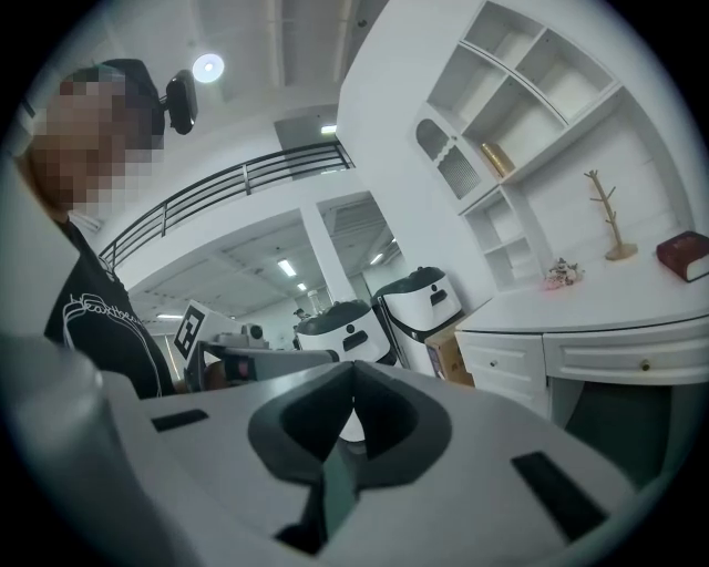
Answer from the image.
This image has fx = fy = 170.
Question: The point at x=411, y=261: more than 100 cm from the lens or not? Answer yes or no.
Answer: Yes

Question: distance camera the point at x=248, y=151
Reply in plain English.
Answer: Around 216.6 cm.

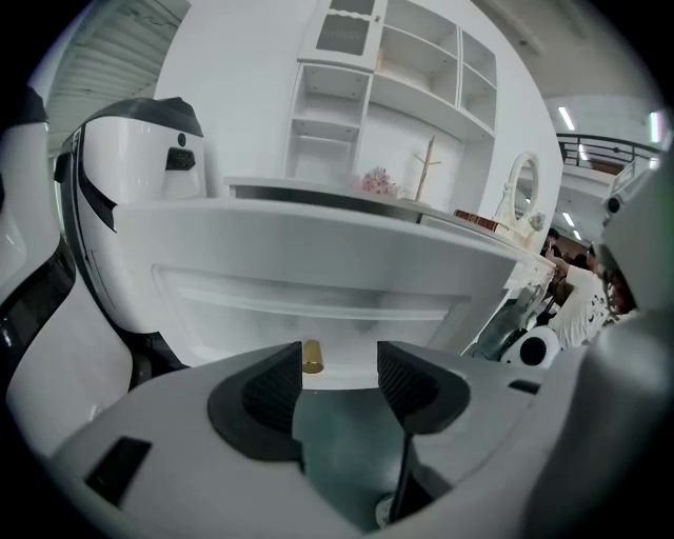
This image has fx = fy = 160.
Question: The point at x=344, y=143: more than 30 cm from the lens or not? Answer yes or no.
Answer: Yes

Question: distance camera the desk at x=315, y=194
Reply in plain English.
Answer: Around 27.7 cm.

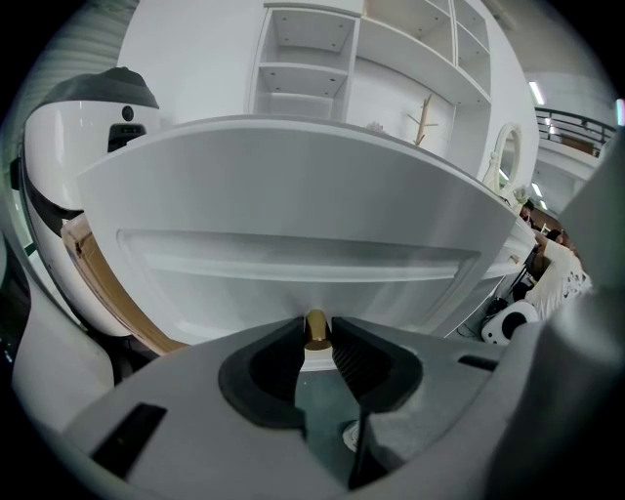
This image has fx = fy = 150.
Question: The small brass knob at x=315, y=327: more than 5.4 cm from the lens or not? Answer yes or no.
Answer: Yes

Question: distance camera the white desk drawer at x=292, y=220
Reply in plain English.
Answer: Around 7.8 cm.

